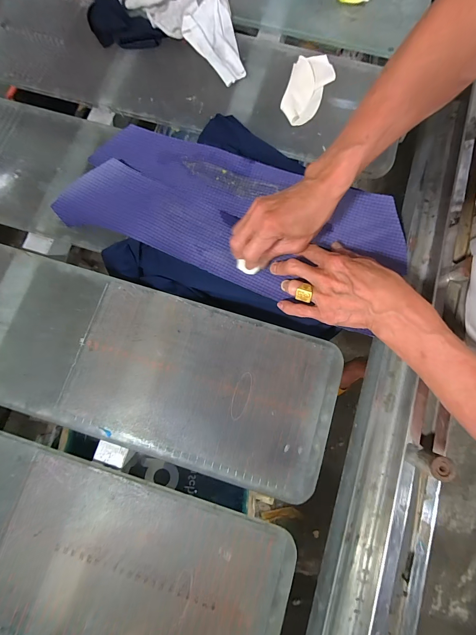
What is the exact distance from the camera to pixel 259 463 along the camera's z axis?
331 millimetres

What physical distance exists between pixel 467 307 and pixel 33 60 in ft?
2.368

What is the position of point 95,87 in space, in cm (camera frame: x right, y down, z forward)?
(-22.0, -35.5, 43.9)

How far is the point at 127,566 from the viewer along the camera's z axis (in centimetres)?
31.1

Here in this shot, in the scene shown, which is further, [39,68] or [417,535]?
[39,68]

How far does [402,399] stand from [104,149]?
522 millimetres

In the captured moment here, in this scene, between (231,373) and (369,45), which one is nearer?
(231,373)

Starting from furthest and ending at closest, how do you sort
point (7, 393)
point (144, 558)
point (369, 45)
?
point (369, 45) > point (7, 393) > point (144, 558)

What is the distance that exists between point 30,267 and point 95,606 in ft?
1.321

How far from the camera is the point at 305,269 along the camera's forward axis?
0.325 m

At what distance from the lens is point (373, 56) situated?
17.31 inches

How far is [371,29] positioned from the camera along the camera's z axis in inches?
17.63

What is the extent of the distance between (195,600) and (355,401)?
36.49 inches

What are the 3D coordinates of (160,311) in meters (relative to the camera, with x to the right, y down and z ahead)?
(-0.101, -0.008, 0.372)

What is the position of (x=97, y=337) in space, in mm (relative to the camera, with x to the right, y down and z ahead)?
(-181, 26, 365)

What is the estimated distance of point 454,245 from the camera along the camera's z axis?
386 millimetres

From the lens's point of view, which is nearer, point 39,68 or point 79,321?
point 79,321

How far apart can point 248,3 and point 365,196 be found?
399mm

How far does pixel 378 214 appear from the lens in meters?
0.387

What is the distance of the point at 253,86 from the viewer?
0.433m

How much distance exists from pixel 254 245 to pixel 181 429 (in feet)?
0.765

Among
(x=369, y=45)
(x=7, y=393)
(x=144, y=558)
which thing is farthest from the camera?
(x=369, y=45)

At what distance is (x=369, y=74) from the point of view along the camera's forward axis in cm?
43.1
